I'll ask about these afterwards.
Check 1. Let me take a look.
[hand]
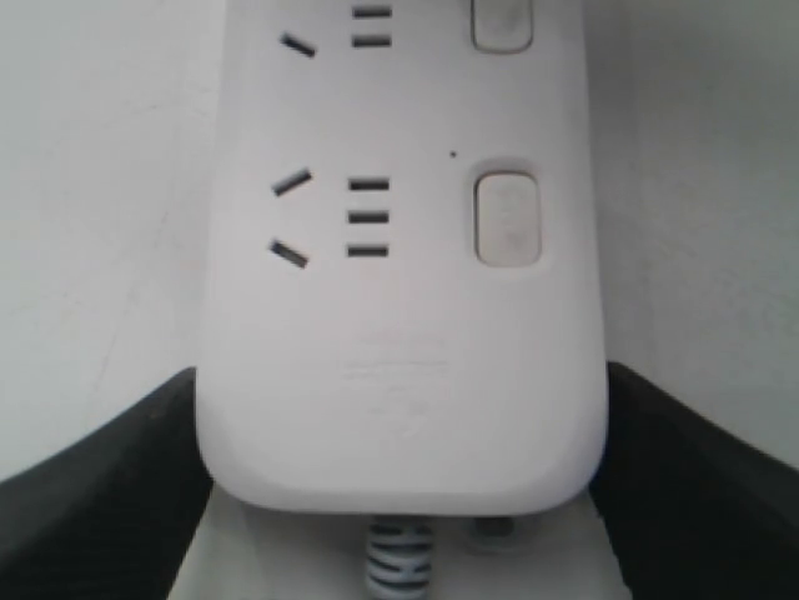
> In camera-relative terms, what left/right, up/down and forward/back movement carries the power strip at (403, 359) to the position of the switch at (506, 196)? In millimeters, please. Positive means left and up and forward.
-19, 28, 6
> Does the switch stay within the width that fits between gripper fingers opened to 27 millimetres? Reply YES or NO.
YES
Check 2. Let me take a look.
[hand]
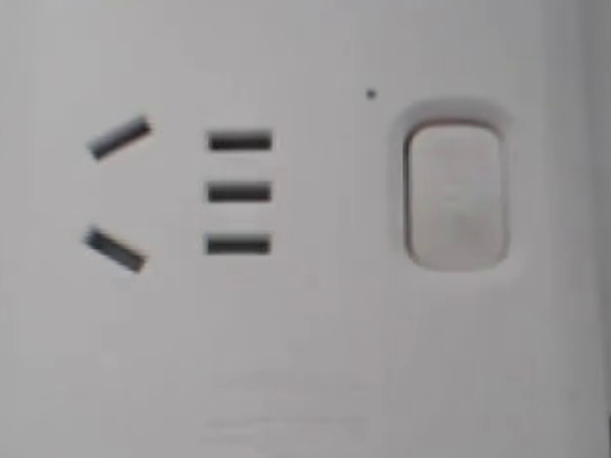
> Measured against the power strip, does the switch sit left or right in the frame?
right
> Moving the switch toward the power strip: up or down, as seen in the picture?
down
